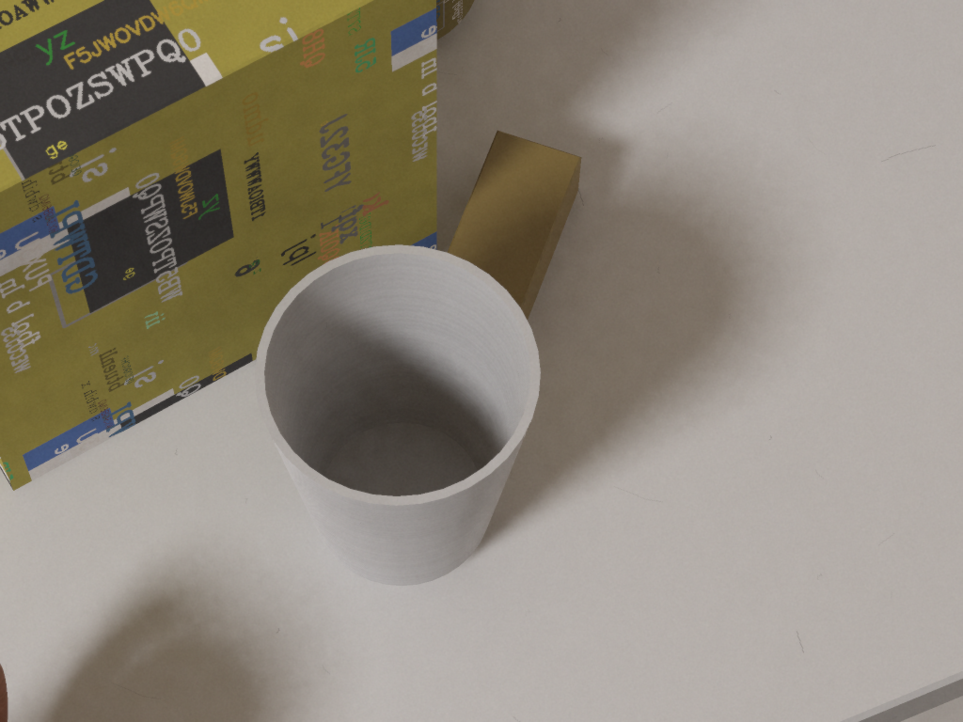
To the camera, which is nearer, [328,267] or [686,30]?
[328,267]

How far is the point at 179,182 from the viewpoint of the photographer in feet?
2.71

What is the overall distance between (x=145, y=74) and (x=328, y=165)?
0.328ft

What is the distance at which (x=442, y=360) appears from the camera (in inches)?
35.89

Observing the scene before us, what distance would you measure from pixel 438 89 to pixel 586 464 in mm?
161

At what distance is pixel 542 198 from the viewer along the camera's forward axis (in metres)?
0.96

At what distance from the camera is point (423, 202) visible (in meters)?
0.94

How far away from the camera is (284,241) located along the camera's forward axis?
0.90m

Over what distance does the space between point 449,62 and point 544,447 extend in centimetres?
16.0

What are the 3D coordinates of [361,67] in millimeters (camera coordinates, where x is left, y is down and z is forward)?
(37, -90, 830)

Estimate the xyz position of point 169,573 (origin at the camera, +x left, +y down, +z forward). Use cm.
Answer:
(10.8, 7.3, 93.3)

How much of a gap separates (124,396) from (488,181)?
151mm

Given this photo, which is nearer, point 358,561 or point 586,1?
point 358,561

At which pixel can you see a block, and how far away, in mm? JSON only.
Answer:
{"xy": [517, 213], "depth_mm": 962}

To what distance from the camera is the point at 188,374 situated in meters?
0.94

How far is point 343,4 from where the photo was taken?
79.9 cm

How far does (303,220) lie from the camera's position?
2.936ft
